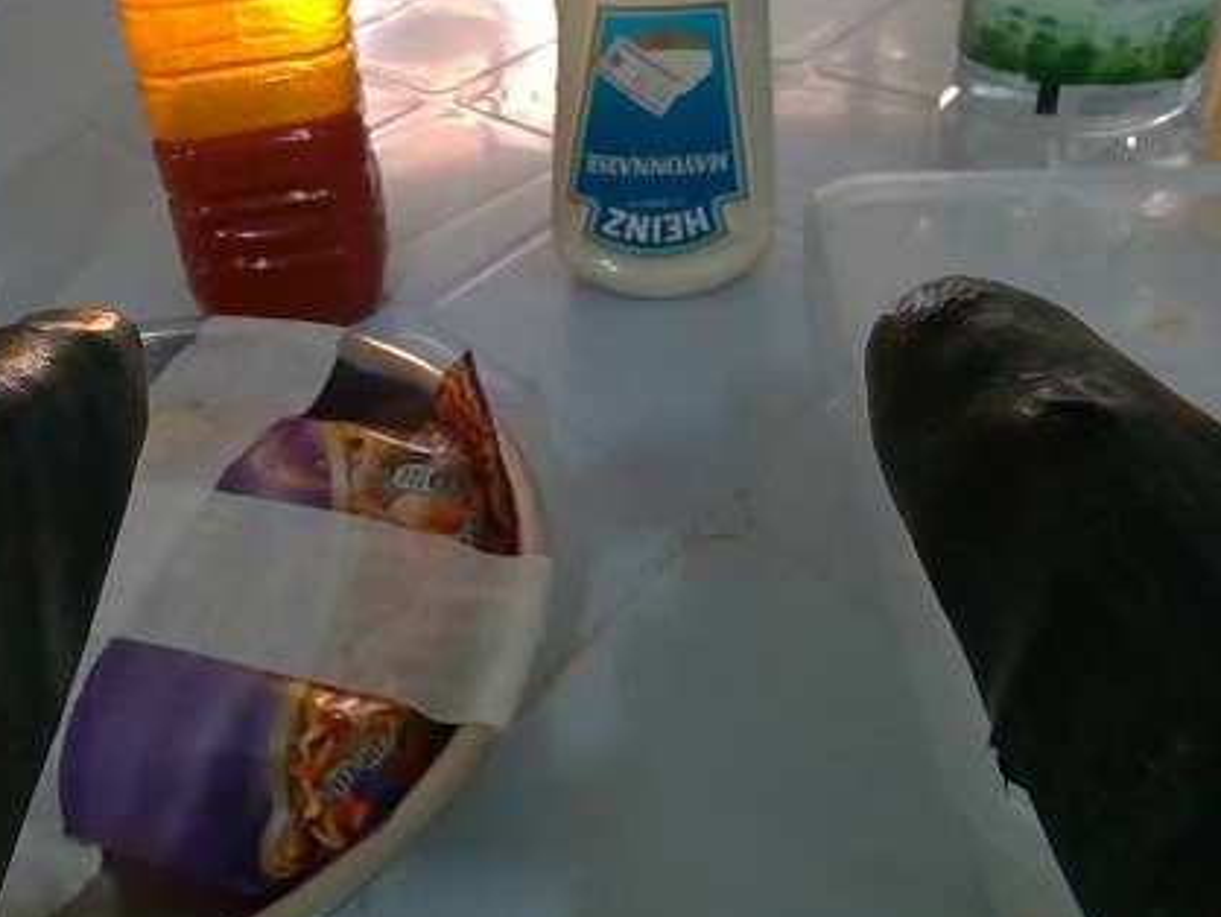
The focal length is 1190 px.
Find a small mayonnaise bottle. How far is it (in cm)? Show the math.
Pixel: (667, 10)
Edges: (556, 8), (769, 8)
Span in the image = 769 - 556 = 213 px
Real span ≈ 5.3 cm
Distance from the camera = focal length · real span / span in the image = 1190 · 5.3 / 213 = 29.6 cm
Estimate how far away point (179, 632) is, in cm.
18.9
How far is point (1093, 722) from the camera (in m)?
0.068
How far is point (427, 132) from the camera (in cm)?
45.6
